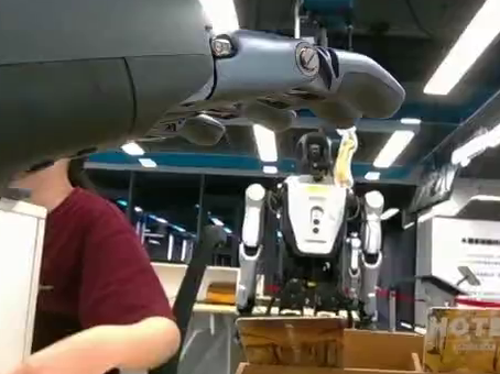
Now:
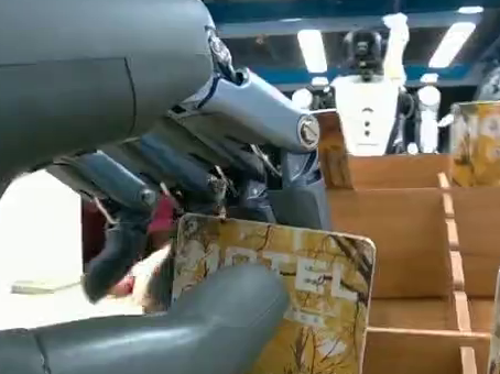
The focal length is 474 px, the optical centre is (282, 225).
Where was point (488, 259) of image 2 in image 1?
out of view
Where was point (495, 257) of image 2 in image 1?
out of view
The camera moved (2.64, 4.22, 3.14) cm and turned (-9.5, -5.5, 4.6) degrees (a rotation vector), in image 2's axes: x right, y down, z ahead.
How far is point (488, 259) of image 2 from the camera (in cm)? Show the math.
Match in image 1: out of view, so can't triangulate
Depth by eye ≈ 20.8 cm
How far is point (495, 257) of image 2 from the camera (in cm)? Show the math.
Match in image 1: out of view, so can't triangulate
Depth by eye ≈ 20.7 cm
